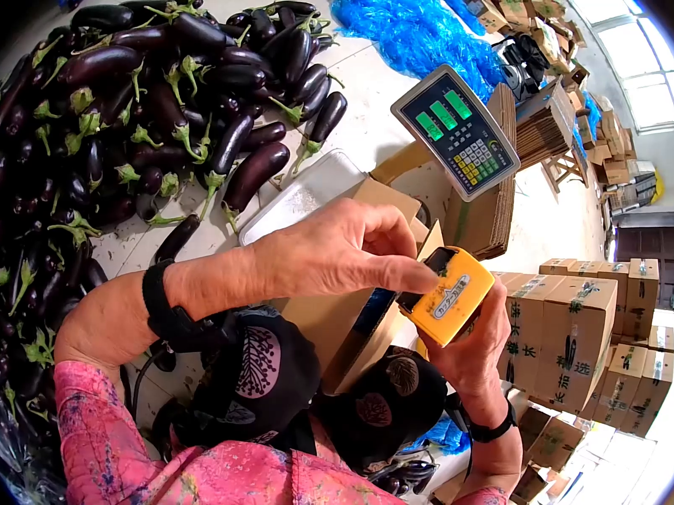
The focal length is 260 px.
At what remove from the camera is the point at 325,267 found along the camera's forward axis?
16.2 centimetres

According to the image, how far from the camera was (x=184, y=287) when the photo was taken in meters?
0.15

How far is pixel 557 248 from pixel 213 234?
1.88 metres

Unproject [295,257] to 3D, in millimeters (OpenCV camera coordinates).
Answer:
(-26, 3, 161)

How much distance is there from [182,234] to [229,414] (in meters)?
0.45

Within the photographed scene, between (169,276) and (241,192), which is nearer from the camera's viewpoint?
(169,276)

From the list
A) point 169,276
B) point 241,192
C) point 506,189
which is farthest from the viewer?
point 241,192

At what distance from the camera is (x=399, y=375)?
28.7cm

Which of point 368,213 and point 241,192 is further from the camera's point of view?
point 241,192

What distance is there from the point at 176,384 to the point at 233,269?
58.1 centimetres

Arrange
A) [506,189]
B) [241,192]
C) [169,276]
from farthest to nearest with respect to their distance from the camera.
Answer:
[241,192], [506,189], [169,276]

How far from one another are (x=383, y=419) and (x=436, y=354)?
0.390 feet

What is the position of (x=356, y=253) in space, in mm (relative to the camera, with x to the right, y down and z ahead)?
(13, 1, 172)

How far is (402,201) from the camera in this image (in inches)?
13.03

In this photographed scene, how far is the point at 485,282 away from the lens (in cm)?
16.2

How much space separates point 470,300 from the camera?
162 millimetres

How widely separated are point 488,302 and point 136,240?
27.69 inches

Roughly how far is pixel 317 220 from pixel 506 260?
3.606ft

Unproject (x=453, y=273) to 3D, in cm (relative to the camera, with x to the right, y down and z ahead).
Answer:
(8.1, 1.4, 16.8)

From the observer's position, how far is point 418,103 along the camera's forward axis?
39.2cm

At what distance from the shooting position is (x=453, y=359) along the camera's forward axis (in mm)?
212

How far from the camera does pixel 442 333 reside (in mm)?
163
